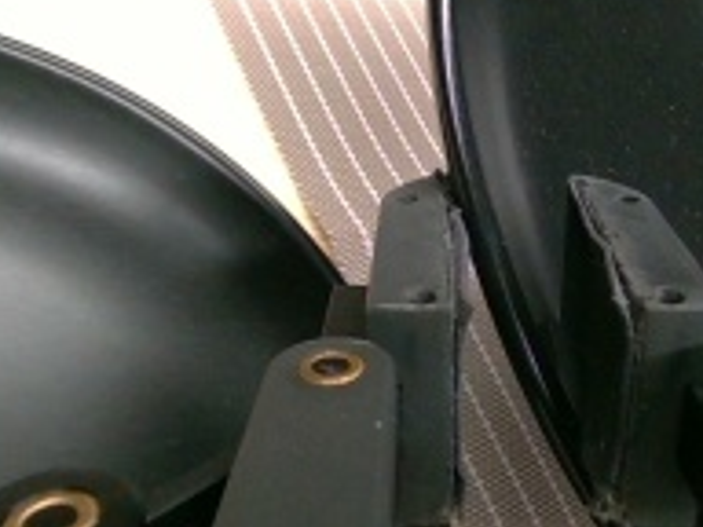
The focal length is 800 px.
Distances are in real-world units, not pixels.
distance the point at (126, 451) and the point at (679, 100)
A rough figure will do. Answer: Approximately 142 millimetres
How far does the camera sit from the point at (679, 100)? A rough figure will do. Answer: Approximately 171 millimetres
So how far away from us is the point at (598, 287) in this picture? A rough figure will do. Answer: Approximately 85 millimetres
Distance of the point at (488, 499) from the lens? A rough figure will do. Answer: Approximately 226 millimetres
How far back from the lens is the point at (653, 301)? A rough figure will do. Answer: Approximately 74 millimetres
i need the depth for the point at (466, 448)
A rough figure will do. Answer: Approximately 231 millimetres
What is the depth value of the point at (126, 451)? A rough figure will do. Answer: Approximately 173 millimetres
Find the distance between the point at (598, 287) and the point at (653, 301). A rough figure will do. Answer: Approximately 11 millimetres
